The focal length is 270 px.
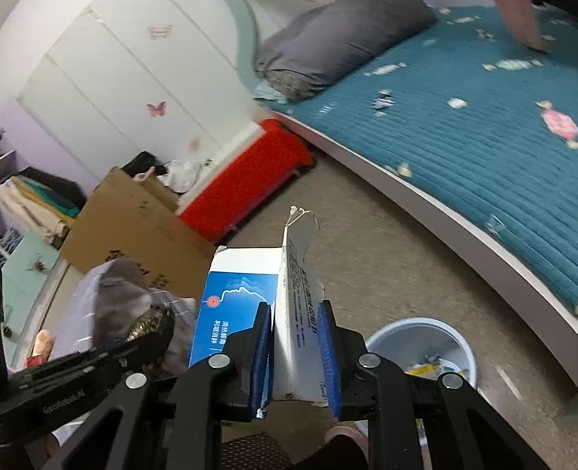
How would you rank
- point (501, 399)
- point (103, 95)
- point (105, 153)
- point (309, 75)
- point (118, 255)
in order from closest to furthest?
point (501, 399), point (309, 75), point (118, 255), point (103, 95), point (105, 153)

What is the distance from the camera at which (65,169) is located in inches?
51.20

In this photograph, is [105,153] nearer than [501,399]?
No

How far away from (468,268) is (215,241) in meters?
1.35

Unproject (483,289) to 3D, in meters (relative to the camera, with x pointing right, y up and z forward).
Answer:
(0.539, -0.147, 0.607)

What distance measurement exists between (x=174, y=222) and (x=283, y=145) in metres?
0.71

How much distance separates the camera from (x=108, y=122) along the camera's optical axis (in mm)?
1344

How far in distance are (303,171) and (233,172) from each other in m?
0.43

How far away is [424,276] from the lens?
760mm

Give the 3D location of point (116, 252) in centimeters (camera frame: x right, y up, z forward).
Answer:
(-79.6, -7.7, 107.9)

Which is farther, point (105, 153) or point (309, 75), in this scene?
point (105, 153)

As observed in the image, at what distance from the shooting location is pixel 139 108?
4.516ft

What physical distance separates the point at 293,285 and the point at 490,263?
14.48 inches

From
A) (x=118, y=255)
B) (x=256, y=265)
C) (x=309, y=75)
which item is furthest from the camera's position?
(x=118, y=255)

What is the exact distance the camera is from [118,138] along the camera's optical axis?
1.42 m

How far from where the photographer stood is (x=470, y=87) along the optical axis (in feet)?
1.57

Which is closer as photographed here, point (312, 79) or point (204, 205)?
point (312, 79)

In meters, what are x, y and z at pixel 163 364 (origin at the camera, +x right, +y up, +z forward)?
(-0.187, -0.190, 0.340)

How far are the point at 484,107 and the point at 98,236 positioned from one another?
1420 mm

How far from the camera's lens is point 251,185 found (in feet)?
4.90

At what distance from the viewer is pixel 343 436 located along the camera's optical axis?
1.707 feet

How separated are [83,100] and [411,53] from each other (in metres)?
1.82

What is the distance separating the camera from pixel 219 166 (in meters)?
1.43
